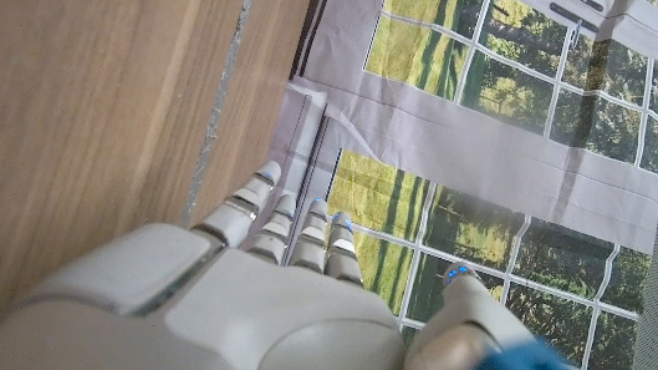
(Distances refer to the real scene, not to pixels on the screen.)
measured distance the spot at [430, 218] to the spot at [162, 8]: 49 cm
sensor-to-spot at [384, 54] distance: 55 cm
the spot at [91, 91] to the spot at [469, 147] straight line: 55 cm
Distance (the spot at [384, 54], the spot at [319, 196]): 29 cm
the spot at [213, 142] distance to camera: 29 cm
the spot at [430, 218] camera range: 53 cm
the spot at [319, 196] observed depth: 52 cm
